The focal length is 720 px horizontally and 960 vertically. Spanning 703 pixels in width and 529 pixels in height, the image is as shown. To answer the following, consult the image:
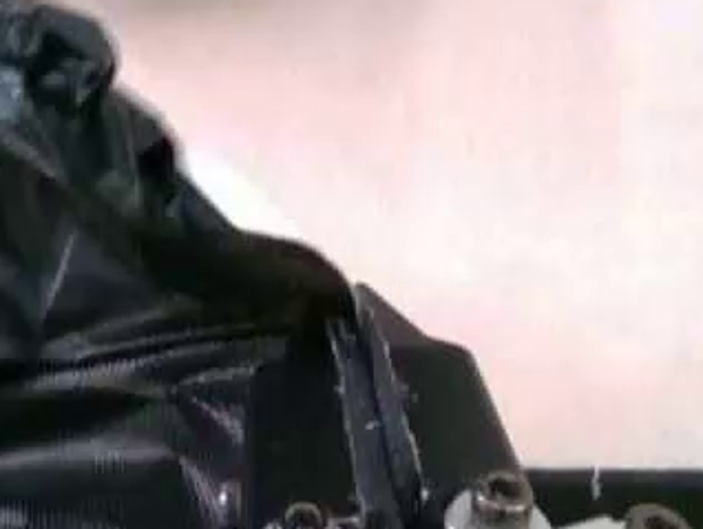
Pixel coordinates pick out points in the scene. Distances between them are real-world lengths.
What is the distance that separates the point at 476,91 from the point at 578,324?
14.4 cm

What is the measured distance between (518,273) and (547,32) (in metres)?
0.121

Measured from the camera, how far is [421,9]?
17.08 inches

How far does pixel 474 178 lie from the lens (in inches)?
18.58

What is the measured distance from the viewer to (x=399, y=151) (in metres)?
0.472

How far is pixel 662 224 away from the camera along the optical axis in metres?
0.469

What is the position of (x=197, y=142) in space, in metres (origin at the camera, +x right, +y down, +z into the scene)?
(-0.105, -0.062, 0.485)

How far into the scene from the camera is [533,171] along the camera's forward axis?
0.465 metres

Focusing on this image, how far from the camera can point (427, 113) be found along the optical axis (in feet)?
1.507

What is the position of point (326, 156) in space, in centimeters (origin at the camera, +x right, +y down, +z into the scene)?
(-1.8, -5.3, 47.8)

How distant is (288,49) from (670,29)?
0.213m

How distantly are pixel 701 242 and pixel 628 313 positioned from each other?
0.177 ft

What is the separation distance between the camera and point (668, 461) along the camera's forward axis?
1.782 ft

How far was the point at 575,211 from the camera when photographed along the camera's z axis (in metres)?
0.472

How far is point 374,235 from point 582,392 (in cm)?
17.1

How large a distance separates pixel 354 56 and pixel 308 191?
7.7cm

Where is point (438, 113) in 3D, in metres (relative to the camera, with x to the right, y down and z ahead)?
(0.052, -0.068, 0.458)

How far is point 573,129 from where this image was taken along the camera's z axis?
451 millimetres
